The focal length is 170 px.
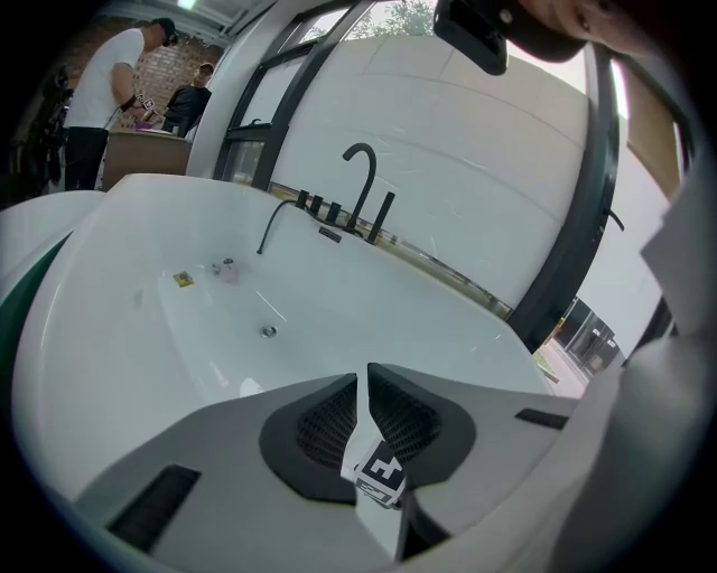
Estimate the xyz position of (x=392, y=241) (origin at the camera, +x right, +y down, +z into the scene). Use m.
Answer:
(0.144, -0.208, 0.745)

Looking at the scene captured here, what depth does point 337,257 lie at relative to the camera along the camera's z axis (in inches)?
24.69

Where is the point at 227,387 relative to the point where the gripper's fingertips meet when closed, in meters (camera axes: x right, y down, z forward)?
(-0.398, 0.245, 0.267)

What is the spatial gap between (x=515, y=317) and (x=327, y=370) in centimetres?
79.9

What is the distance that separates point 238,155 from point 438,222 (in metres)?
2.125

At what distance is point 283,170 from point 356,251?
3.021 feet

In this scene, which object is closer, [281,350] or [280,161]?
[281,350]

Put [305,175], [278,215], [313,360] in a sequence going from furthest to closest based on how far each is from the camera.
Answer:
[305,175], [278,215], [313,360]

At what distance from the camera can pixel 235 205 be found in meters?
0.748

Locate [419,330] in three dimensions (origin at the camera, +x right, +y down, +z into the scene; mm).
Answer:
(193, 145, 529)

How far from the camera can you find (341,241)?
618 mm

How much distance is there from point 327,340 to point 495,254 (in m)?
0.762

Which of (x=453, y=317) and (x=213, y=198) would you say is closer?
(x=453, y=317)

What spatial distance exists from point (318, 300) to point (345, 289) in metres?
0.134

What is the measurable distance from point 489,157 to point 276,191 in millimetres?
1244

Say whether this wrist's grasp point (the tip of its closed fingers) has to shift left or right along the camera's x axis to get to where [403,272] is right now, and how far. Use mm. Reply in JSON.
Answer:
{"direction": "right", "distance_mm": 130}

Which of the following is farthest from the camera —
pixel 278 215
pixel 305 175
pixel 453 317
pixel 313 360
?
pixel 305 175

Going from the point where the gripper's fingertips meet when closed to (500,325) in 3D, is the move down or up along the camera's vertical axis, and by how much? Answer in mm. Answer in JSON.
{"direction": "down", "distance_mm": 62}

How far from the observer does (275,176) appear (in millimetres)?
1007

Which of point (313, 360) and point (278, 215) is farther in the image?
point (278, 215)

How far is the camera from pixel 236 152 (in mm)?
1316

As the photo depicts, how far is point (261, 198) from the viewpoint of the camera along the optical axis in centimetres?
76.4

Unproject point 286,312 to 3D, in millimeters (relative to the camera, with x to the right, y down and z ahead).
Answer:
(-318, 111, 681)

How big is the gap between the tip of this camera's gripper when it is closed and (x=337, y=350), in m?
0.550

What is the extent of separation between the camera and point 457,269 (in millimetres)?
652

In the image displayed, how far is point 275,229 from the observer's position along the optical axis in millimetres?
739

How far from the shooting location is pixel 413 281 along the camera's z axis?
52.4 cm
